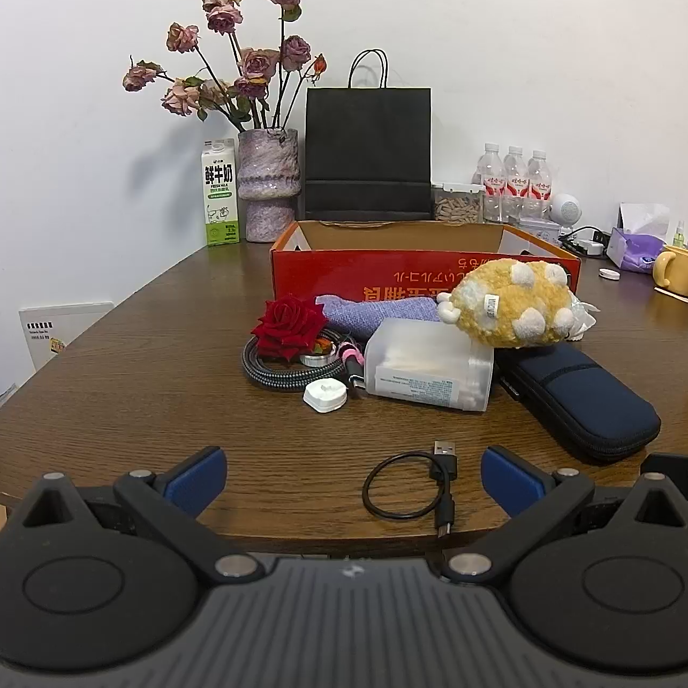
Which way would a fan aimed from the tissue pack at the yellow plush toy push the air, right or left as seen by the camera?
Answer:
Left
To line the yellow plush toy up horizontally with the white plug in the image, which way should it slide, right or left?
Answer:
Left
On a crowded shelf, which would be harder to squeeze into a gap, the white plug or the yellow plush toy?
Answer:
The yellow plush toy
